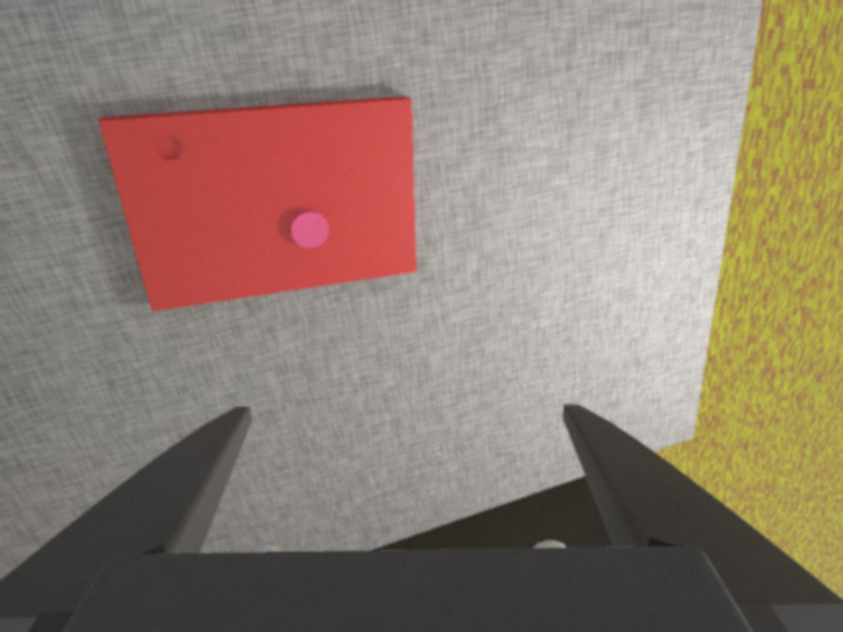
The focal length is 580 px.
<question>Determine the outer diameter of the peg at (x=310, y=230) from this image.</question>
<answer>~3 cm</answer>
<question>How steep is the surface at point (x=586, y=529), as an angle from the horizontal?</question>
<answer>~90 deg</answer>
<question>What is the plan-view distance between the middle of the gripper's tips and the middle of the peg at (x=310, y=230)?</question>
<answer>~6 cm</answer>
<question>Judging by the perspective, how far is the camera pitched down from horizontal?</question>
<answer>~57 deg</answer>
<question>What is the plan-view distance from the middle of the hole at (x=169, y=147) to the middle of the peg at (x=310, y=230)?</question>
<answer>~10 cm</answer>
